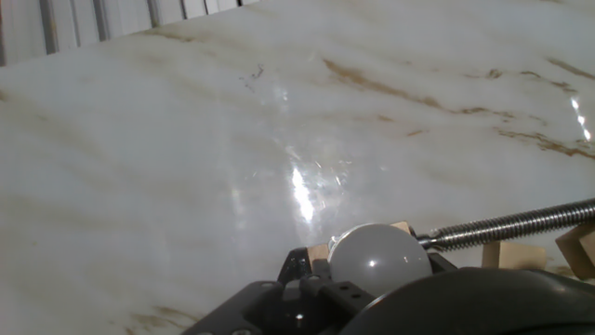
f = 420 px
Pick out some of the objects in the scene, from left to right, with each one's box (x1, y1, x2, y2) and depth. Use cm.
1. wooden block: [307, 244, 329, 267], 26.4 cm
2. white ball: [328, 224, 431, 297], 19.7 cm
3. metal threaded rod: [417, 198, 595, 251], 28.9 cm
4. wooden block: [482, 242, 547, 270], 27.5 cm

